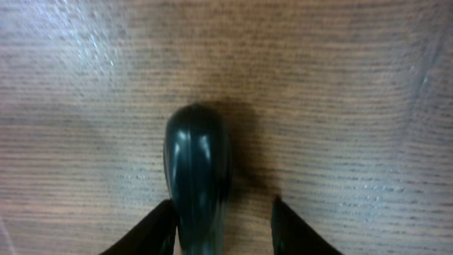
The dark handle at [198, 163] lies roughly 0.033 m from the fingertips.
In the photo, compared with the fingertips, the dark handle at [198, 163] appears higher.
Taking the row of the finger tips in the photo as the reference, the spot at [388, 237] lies below it.
